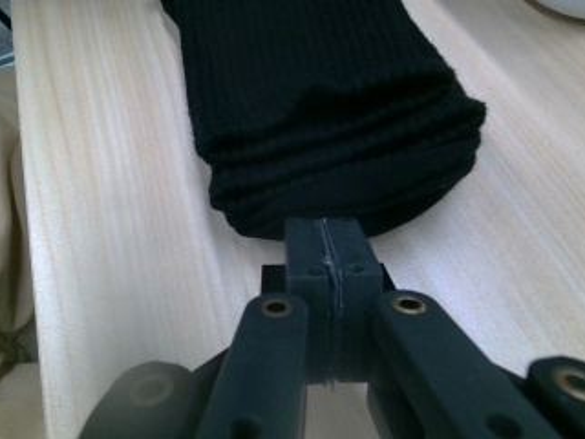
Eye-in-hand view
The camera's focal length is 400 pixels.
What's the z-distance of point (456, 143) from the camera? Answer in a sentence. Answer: From the viewpoint of this photo, point (456, 143) is 96 mm away.
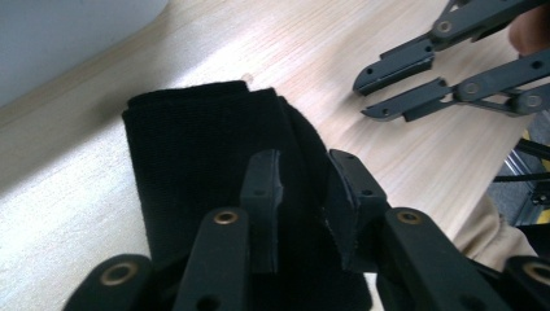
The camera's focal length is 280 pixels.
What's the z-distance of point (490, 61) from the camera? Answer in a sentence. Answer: From the viewpoint of this photo, point (490, 61) is 211 mm away.
